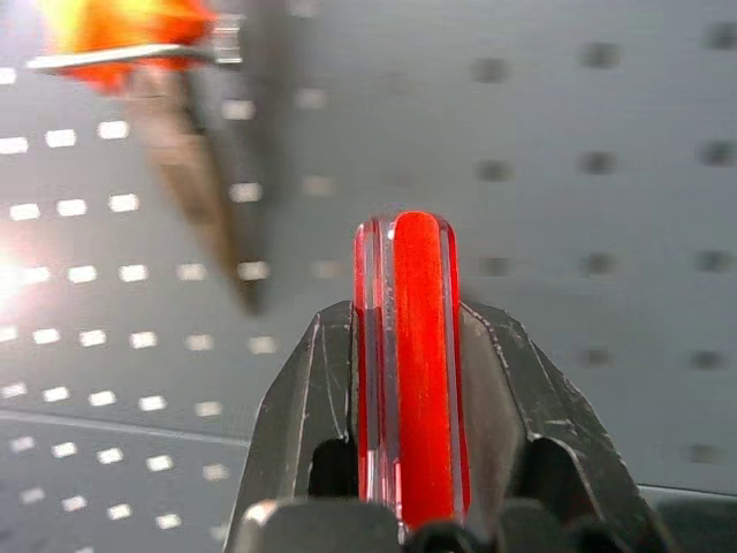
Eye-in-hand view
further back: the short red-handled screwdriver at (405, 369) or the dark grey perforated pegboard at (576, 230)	The dark grey perforated pegboard
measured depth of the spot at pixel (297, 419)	0.065 m
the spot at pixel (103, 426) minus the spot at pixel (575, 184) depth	0.064 m
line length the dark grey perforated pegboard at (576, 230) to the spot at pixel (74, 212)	0.165 m
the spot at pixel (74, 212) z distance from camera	0.160 m
